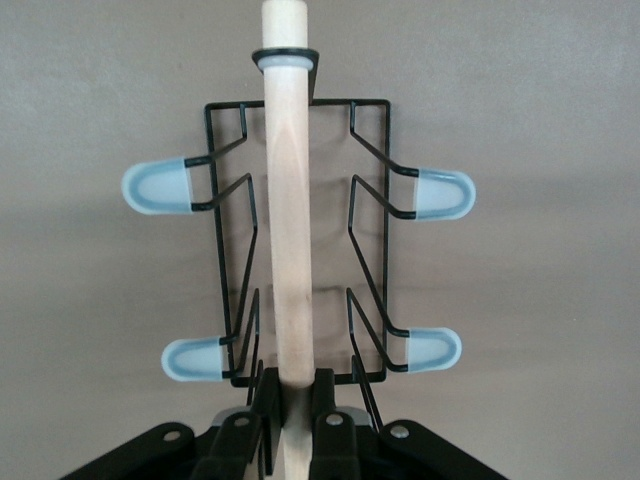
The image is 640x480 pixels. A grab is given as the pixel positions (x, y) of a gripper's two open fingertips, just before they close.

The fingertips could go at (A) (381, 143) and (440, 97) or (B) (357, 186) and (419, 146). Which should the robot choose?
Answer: B

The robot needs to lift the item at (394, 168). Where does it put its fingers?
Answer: [[369, 163], [398, 151]]

